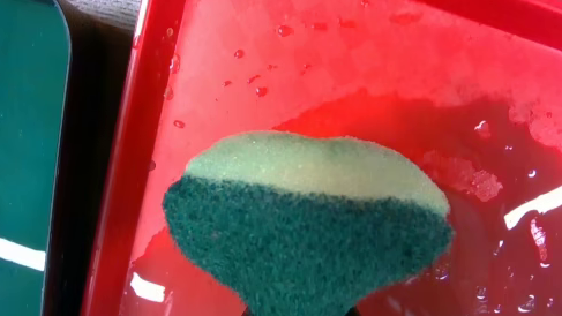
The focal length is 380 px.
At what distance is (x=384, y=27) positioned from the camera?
170mm

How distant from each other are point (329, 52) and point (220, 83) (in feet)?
0.17

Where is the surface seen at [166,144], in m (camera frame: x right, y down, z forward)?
(-0.054, -0.006, 0.181)

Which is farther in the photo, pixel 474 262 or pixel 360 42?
pixel 474 262

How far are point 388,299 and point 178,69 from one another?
158mm

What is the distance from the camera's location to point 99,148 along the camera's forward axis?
0.602 feet

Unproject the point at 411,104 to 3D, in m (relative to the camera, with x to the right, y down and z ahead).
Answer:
(0.063, -0.026, 0.176)

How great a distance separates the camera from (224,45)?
0.565 ft

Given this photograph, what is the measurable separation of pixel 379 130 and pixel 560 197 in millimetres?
104

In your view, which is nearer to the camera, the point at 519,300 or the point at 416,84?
the point at 416,84

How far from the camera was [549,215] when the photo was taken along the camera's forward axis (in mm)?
186

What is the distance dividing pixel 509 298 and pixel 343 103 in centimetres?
14.2

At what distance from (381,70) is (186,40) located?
3.55 inches

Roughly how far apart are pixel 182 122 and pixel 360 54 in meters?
0.09

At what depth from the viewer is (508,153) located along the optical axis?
0.591 ft

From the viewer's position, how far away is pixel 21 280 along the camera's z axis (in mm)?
195

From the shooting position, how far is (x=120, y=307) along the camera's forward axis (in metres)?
0.20

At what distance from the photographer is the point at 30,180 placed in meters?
0.18

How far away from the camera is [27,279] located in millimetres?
195

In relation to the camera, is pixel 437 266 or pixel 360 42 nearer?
pixel 360 42

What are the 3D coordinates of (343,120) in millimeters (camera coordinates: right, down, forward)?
(30, -18, 178)
